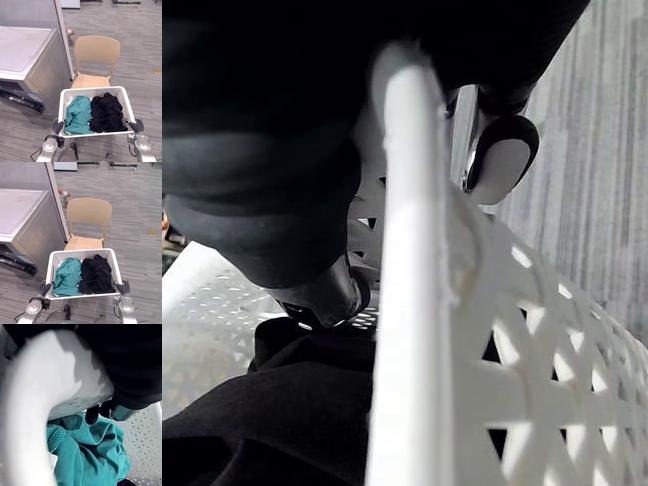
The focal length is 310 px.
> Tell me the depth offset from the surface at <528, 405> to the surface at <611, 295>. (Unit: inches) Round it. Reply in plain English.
Around 21 in, I think.
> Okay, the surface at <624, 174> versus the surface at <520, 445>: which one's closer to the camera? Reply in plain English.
The surface at <520, 445> is nearer.
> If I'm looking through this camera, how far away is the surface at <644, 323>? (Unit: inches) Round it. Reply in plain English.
I'd say 21 in.
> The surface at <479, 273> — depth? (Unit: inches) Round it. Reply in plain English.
It's roughly 3 in from the lens.
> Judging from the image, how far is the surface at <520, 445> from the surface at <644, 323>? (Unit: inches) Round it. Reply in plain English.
It comes to 25 in.
